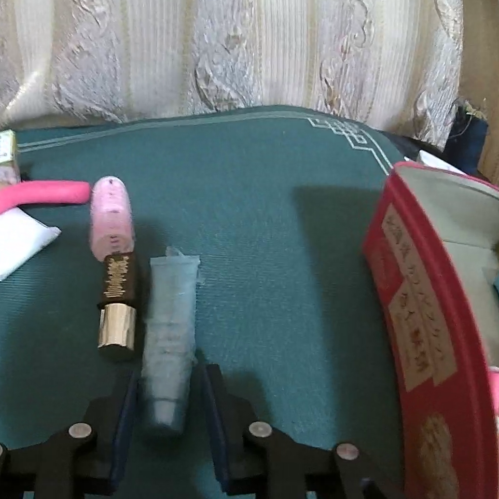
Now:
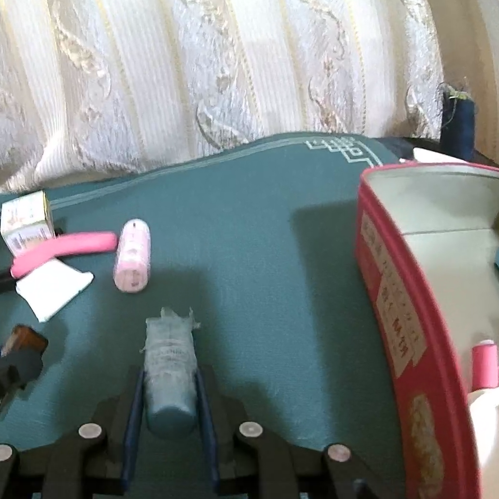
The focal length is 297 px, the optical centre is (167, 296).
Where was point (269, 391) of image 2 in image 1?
[268, 393]
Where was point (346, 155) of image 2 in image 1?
[350, 140]
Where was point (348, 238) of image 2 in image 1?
[352, 227]
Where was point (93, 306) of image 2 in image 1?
[59, 266]
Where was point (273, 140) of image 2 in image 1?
[272, 110]
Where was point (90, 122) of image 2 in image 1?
[76, 61]
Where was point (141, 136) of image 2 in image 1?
[129, 83]
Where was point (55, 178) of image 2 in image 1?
[27, 120]
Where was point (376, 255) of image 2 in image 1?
[398, 256]
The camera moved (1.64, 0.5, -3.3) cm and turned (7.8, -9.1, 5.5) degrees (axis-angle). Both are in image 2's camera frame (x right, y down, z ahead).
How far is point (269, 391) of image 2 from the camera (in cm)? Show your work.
In image 1: (268, 393)
Lens distortion: too large to triangulate
Depth by eye ≈ 13.9 cm
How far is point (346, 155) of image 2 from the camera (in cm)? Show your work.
In image 1: (350, 140)
Lens distortion: too large to triangulate
Depth by eye ≈ 26.6 cm
